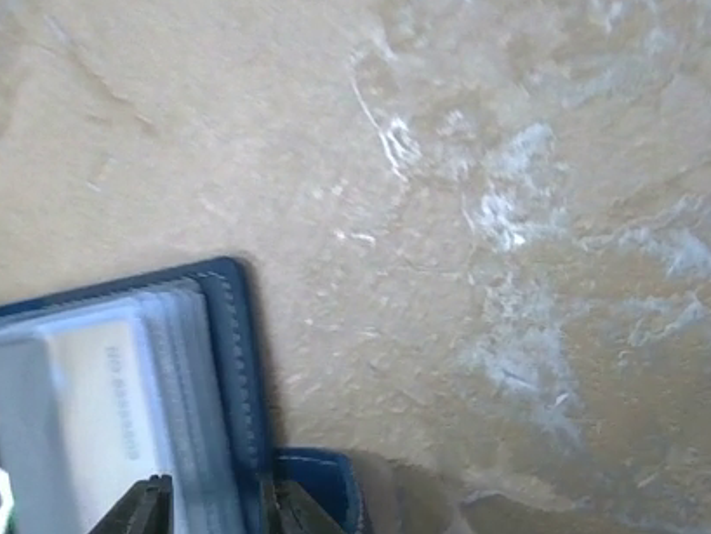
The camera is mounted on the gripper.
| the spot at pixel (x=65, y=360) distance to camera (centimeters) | 16.6 |
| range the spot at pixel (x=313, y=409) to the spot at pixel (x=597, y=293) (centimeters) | 5.8 |
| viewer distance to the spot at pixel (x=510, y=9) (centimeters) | 13.8 |
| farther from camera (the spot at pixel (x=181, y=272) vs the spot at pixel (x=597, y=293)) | spot at pixel (x=181, y=272) |
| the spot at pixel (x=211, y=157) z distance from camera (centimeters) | 16.1 |
